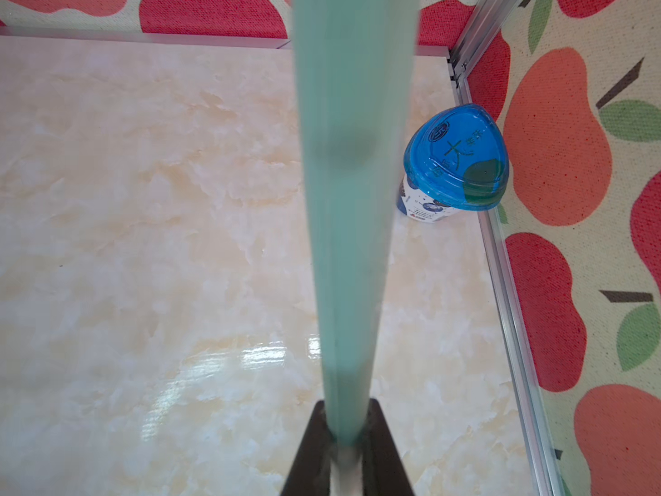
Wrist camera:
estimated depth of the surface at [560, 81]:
32.5 cm.
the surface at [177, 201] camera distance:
33.8 cm.
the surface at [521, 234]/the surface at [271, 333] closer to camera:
The surface at [271, 333].
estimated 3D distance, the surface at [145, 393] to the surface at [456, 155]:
35.7 cm.
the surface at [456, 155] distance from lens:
28.1 cm.
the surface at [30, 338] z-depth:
29.3 cm.
